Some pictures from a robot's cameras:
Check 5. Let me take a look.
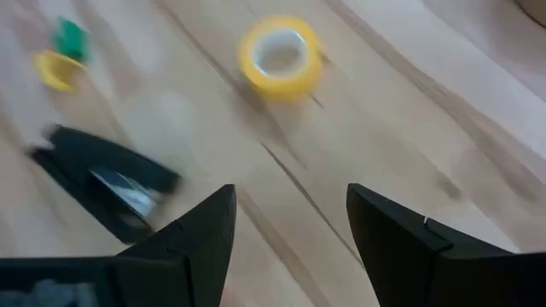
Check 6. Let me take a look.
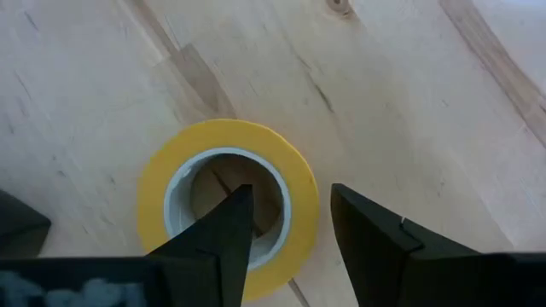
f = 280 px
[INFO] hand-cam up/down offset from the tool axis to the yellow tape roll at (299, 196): up 0.006m
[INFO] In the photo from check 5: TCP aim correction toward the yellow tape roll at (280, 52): left 0.005m, then up 0.054m
